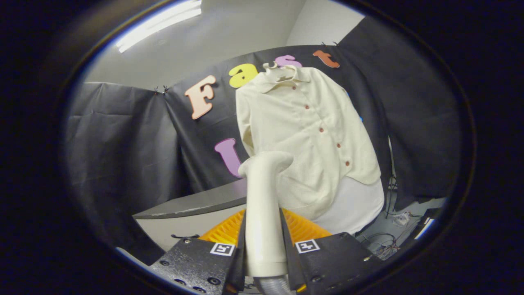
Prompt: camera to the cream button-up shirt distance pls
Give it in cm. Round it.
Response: About 41 cm.

